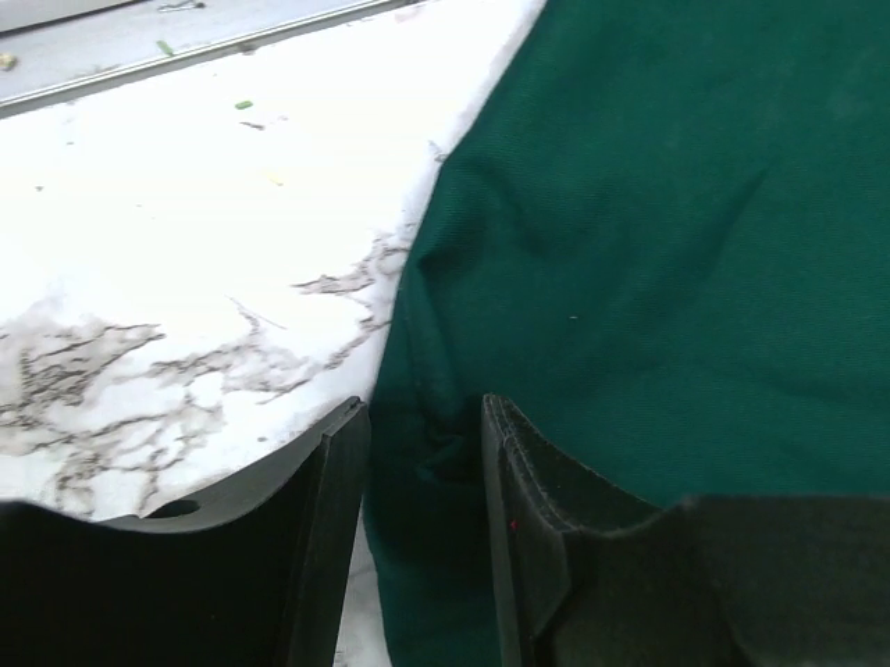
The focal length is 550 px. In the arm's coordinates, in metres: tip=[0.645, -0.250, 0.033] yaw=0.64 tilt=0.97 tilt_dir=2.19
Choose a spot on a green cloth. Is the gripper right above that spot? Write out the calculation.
Green cloth: pixel (650, 257)
Spot straight below the gripper: (423, 408)
Gap right in the image ≈ 0.063 m
Gap up in the image ≈ 0.041 m
Image right, in the arm's axes = (cos(yaw), sin(yaw)) = (cos(0.64), sin(0.64)) = (0.802, 0.597)
Image up, in the arm's axes = (-sin(yaw), cos(yaw)) = (-0.597, 0.802)
Move = gap right × image right + gap up × image up = 0.063 × (0.802, 0.597) + 0.041 × (-0.597, 0.802) = (0.026, 0.070) m
New position = tip + move = (0.645, -0.250) + (0.026, 0.070) = (0.671, -0.180) m
Length of the move = √(0.026² + 0.070²) = 0.075 m
Lined up (within 0.02 m)? 0.075 ≥ 0.02, so no
